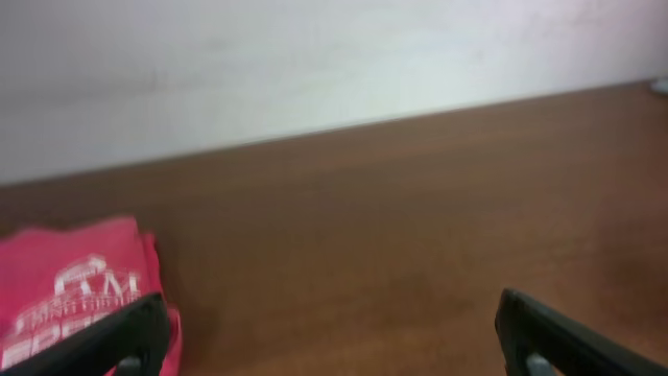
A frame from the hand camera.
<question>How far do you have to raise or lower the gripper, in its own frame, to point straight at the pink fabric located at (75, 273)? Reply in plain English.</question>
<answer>The up/down offset of the pink fabric located at (75, 273) from the tool axis, in the tool frame, is 12.1 cm down.</answer>
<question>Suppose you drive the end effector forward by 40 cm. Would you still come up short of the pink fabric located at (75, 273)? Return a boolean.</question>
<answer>false</answer>
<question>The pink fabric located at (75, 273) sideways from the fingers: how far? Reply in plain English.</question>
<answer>The TCP must translate sideways to align with the pink fabric located at (75, 273), by 22.5 cm left.</answer>
